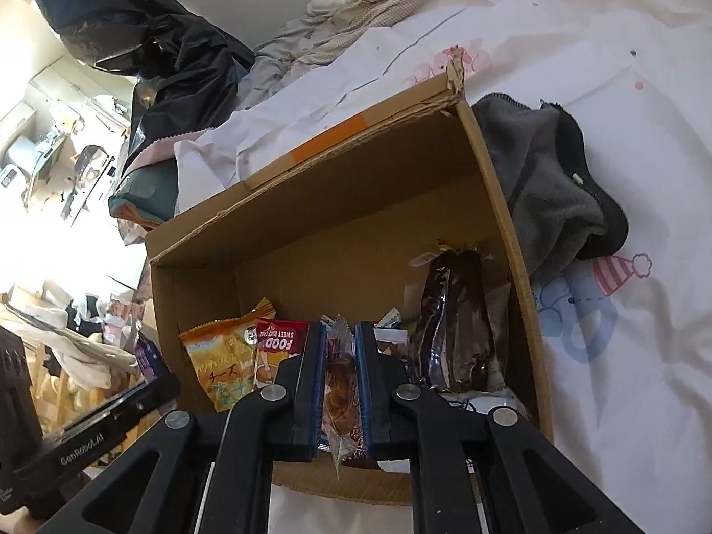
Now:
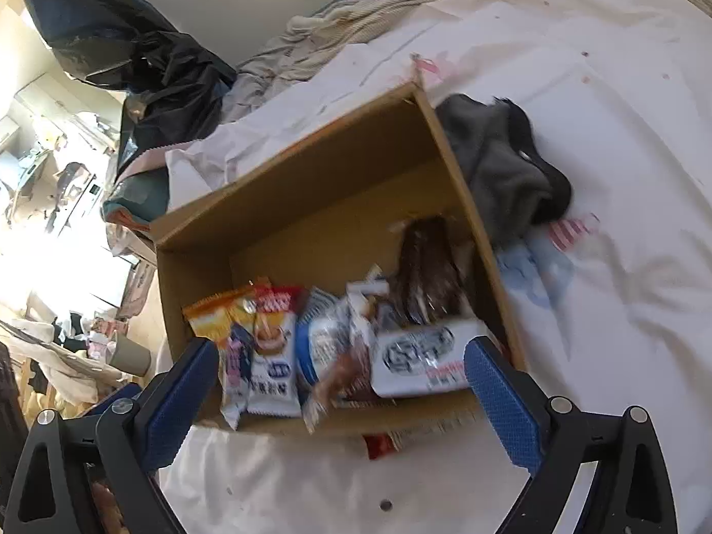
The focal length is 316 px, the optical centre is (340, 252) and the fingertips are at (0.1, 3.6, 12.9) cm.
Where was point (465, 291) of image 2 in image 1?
[497, 354]
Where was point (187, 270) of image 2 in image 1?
[185, 287]
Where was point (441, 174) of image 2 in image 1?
[481, 198]
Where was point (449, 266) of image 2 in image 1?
[481, 320]
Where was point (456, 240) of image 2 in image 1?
[491, 284]
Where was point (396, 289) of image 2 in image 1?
[415, 342]
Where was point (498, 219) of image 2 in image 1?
[540, 254]
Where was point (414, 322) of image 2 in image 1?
[434, 387]
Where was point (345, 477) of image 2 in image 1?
[347, 515]
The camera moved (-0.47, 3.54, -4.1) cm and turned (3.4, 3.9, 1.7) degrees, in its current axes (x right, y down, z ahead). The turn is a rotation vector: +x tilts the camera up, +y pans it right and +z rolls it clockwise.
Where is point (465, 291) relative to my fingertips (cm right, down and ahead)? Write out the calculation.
Same point in image 1: (497, 354)
Lens distortion: too large to triangulate
Estimated depth ≈ 18.5 cm
Right of the camera ≈ 7.8 cm
Down from the camera ≈ 2.5 cm
Offset = (right, down, depth) - fingertips = (7.8, 2.5, 18.5) - (0.1, 3.6, 12.9) = (7.7, -1.1, 5.6) cm
Between the fingers? no
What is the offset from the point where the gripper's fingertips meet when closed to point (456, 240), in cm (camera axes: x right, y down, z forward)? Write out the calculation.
Same point in image 1: (491, 284)
Lens distortion: small
Without the rotation = (491, 284) rotated by (-3.4, -3.9, -1.7) degrees = (467, 298)
Disparity in y = 298 - 240 = 58 px
Pixels from centre = 298 - 252 = 46 px
Depth = (focal length * move down - pixels from centre * move ahead) / disparity = (316 * 3.54 - 46 * (-4.1)) / 58 = (1118.64 - (-188.6)) / 58 = 1307.24 / 58 = 22.5 cm
Right of the camera ≈ 8.7 cm
Down from the camera ≈ -0.8 cm
Offset = (right, down, depth) - fingertips = (8.7, -0.8, 22.5) - (0.1, 3.6, 12.9) = (8.6, -4.4, 9.6) cm
Between the fingers? no
